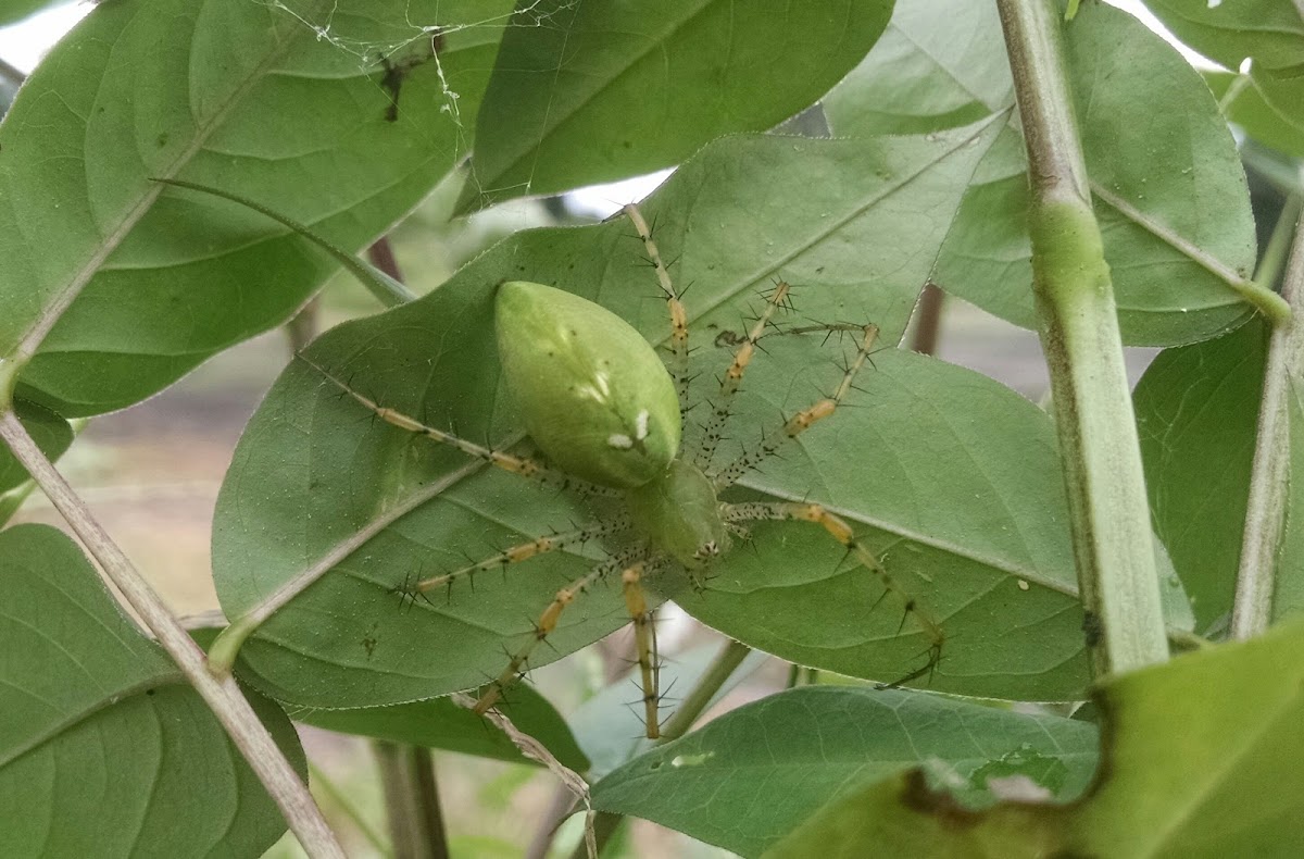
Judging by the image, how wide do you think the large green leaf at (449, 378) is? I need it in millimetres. 32
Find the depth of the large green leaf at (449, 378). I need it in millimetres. 82
